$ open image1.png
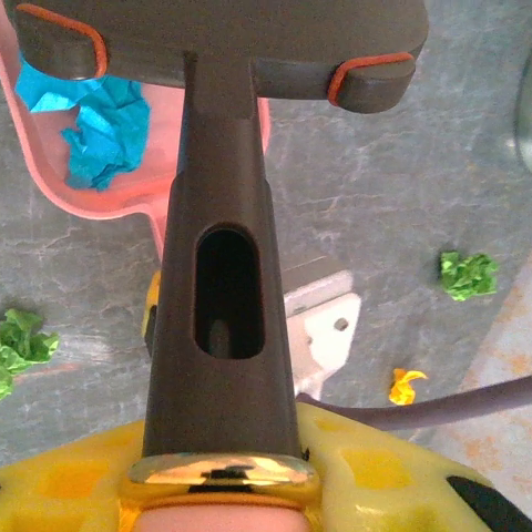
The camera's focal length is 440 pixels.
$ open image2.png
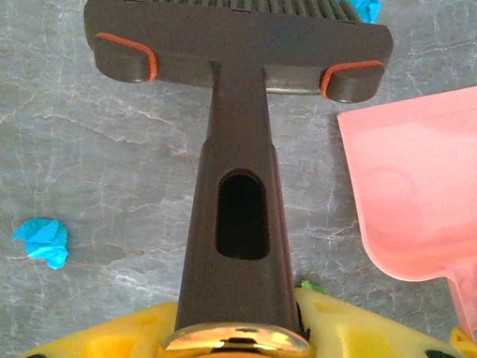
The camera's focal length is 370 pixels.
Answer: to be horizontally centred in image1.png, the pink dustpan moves right.
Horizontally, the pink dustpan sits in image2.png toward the right.
